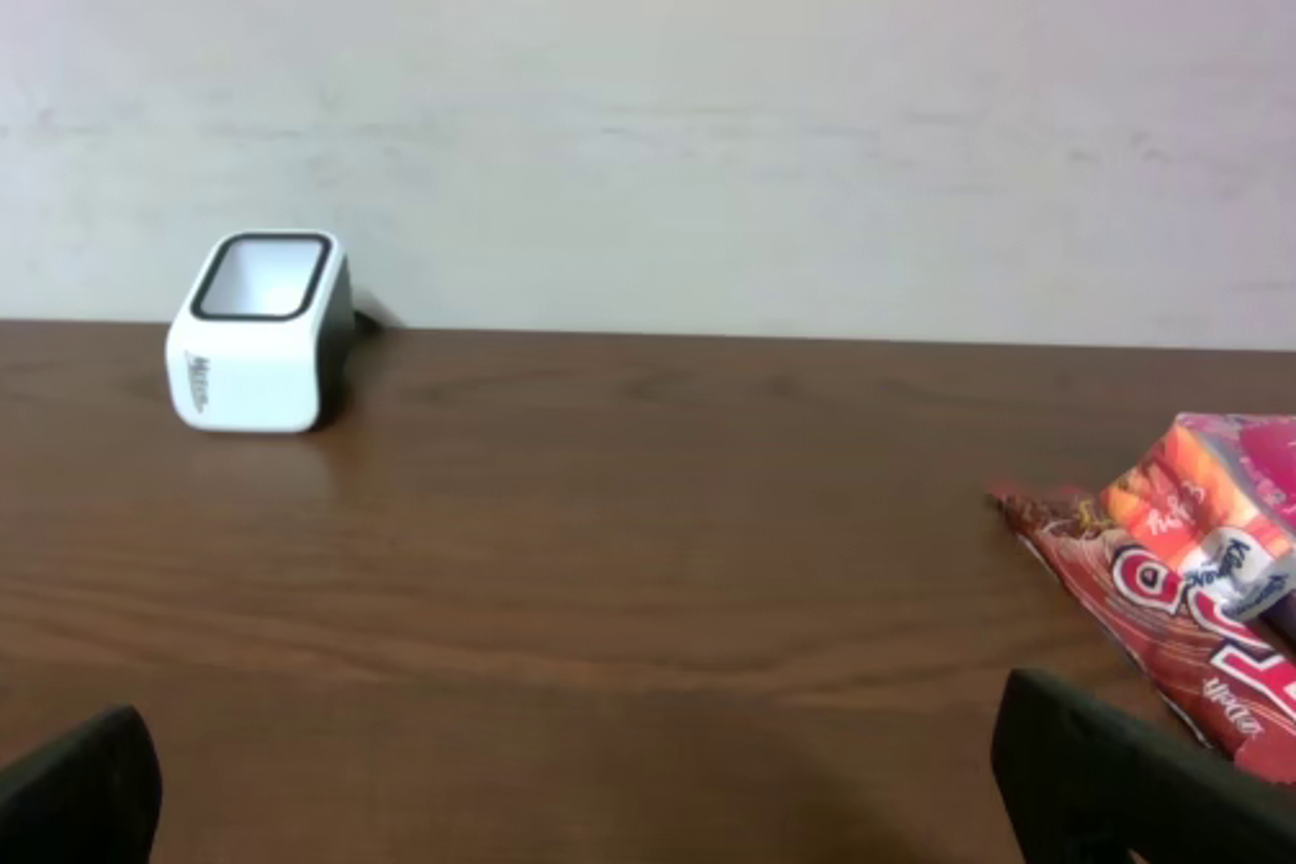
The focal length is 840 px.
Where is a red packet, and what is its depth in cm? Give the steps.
Pixel: (1238, 690)
Edges: (1152, 680), (1214, 608)
Span in the image = √((1214 − 1152)² + (680 − 608)²) = 95 px
Actual span ≈ 3.5 cm
Depth = focal length × actual span / span in the image = 840 × 3.5 / 95 = 30.9 cm
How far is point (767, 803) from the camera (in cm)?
27.9
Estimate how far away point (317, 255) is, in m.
0.501
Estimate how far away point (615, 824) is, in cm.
27.3
